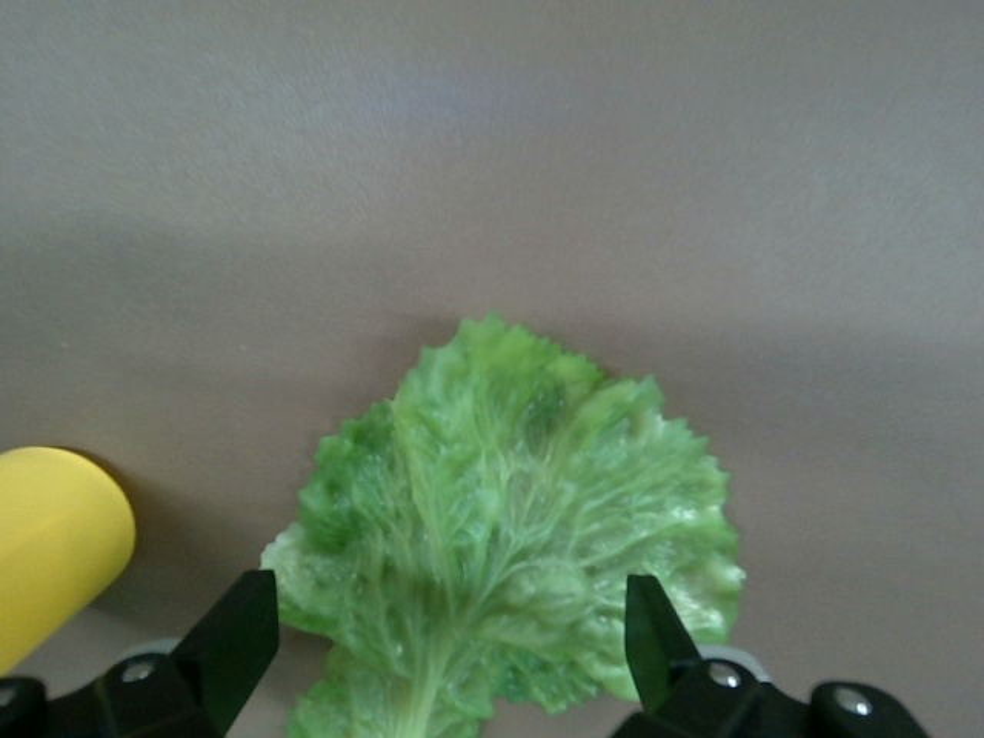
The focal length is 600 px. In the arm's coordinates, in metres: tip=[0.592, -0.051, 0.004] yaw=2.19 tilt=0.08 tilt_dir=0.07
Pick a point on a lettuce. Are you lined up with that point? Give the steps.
Lettuce: at (480, 515)
Going straight down, the gripper lands at: (456, 588)
Offset right in the picture ≈ 0.008 m
Offset up in the picture ≈ 0.026 m
Picture right, in the arm's axes = (cos(yaw), sin(yaw)) = (cos(2.19), sin(2.19)) = (-0.580, 0.814)
Picture up, in the arm's axes = (-sin(yaw), cos(yaw)) = (-0.814, -0.580)
Move = offset right × picture right + offset up × picture up = 0.008 × (-0.580, 0.814) + 0.026 × (-0.814, -0.580) = (-0.026, -0.009) m
Goal = tip + move = (0.592, -0.051) + (-0.026, -0.009) = (0.566, -0.060) m
Length of the move = √((-0.026)² + (-0.009)²) = 0.028 m
Lined up (within 0.02 m)? 0.028 ≥ 0.02, so no
